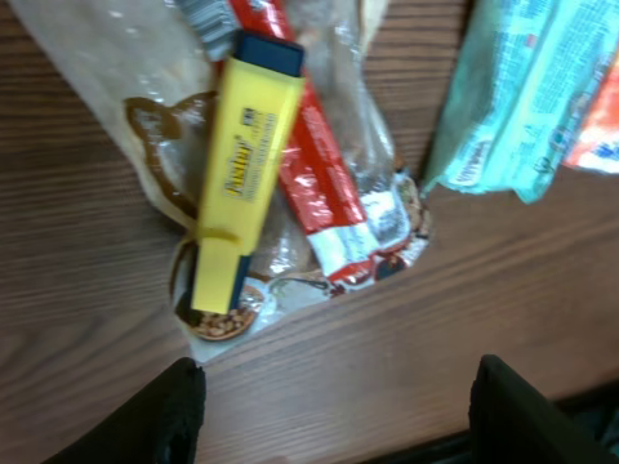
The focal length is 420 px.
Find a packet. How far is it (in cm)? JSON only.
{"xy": [542, 43], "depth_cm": 18.6}
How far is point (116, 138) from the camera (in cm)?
16.4
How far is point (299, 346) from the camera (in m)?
0.27
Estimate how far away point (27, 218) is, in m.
0.18
